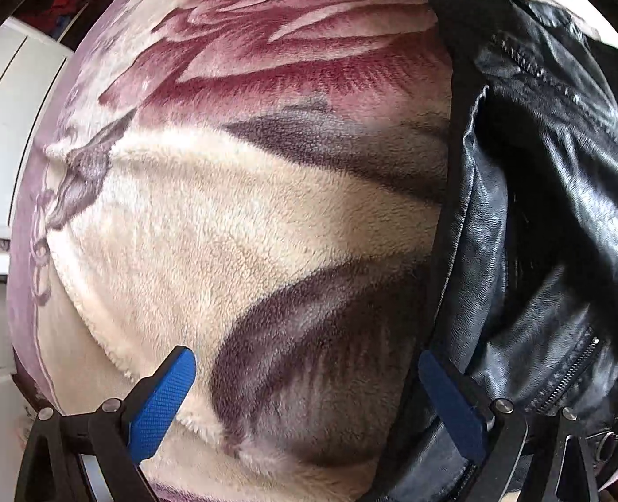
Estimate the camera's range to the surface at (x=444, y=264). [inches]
4.3 in, roughly.
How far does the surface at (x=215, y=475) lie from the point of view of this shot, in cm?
Close to 14.6 cm.
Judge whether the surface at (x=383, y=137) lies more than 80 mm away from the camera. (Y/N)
Y.
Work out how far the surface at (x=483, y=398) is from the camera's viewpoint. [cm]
Its depth is about 6.4 cm.
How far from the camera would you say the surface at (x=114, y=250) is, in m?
Estimated at 0.190 m.
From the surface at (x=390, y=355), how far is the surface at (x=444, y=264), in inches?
I get 2.6 in.
